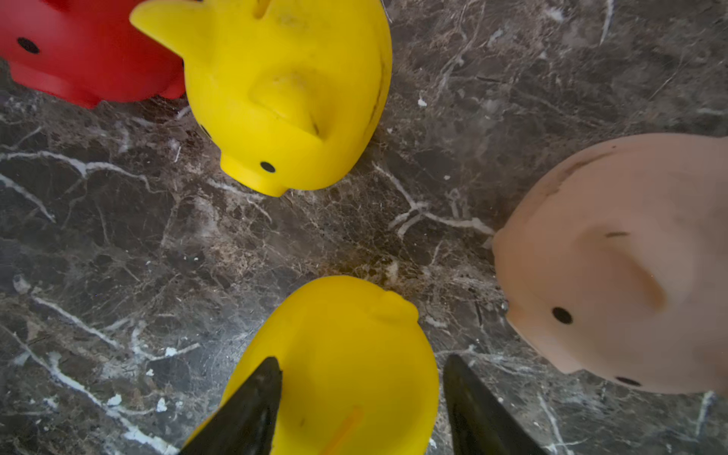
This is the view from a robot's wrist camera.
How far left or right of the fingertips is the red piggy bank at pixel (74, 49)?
Roughly 15.4 cm left.
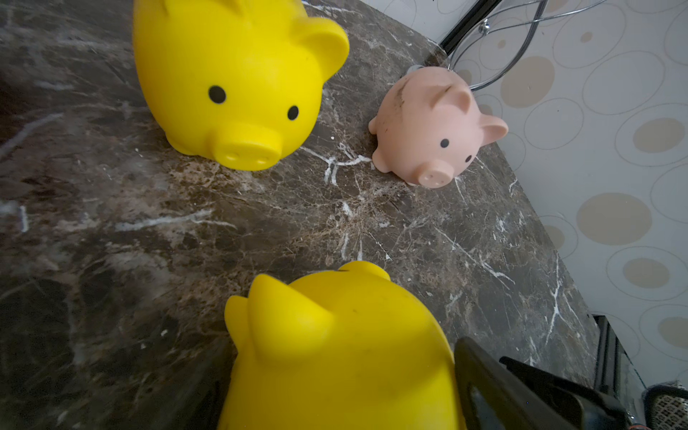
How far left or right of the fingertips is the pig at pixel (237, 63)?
Roughly 4.6 cm left.
